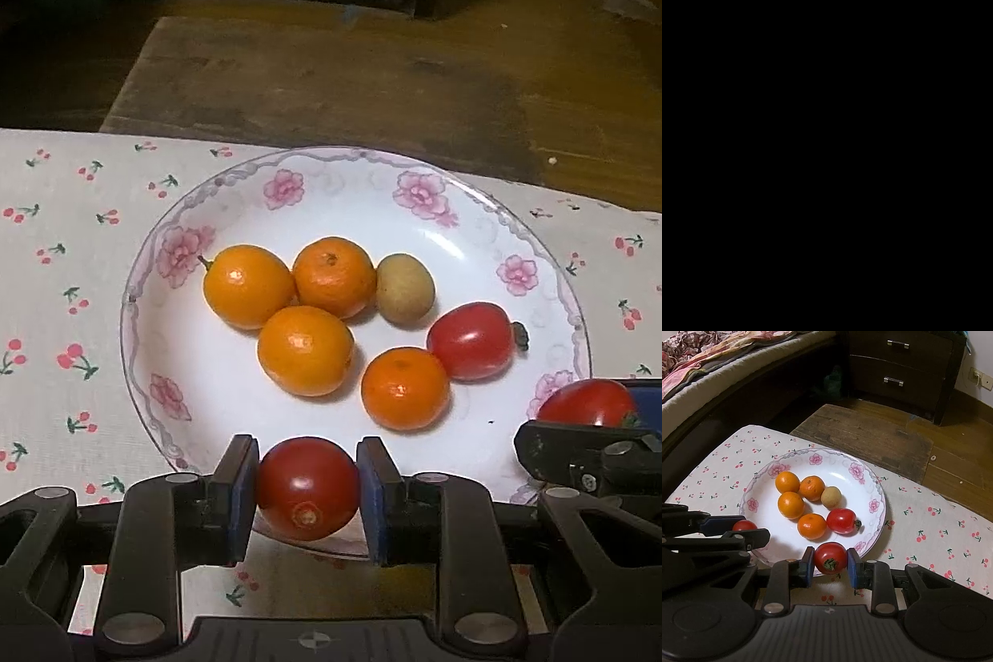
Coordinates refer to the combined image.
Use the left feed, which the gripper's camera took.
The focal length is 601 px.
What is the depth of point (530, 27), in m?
0.98
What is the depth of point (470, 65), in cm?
41.4
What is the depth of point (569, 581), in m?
0.07
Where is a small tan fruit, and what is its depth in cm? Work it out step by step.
Location: (403, 288)
Endpoints: (404, 327), (406, 254)
Apparent size = √((406 − 404)² + (327 − 254)²) = 73 px
Physical size ≈ 3.0 cm
Depth = focal length × physical size / apparent size = 601 × 3.0 / 73 = 24.7 cm
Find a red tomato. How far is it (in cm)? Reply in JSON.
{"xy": [307, 486], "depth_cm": 13.9}
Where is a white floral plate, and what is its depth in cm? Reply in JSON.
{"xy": [476, 223], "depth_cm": 27.1}
